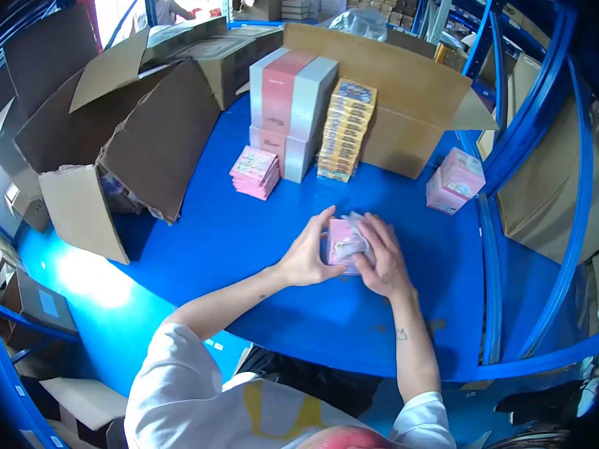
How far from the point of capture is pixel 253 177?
46.3 centimetres

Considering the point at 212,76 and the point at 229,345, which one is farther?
the point at 229,345

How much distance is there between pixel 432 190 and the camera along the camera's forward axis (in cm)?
52.9

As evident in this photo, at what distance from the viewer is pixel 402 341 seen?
1.096ft

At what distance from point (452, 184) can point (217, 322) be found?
577mm

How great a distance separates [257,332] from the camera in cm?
37.1

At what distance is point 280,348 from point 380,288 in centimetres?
20.4

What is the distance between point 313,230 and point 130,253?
0.391m

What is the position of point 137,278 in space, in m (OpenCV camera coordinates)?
(-0.353, 0.124, 0.404)

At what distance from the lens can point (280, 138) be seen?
17.60 inches

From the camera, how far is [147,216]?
17.04 inches

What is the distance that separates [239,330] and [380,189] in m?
0.473

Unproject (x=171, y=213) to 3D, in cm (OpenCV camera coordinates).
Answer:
(-28.4, -2.1, 45.4)

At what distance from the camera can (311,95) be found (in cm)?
33.9

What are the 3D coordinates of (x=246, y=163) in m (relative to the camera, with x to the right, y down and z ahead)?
(-0.112, -0.129, 0.468)

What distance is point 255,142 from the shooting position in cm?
47.7

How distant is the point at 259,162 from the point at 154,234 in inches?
11.39

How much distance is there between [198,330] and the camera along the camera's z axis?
0.331 m

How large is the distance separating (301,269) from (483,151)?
0.894 meters
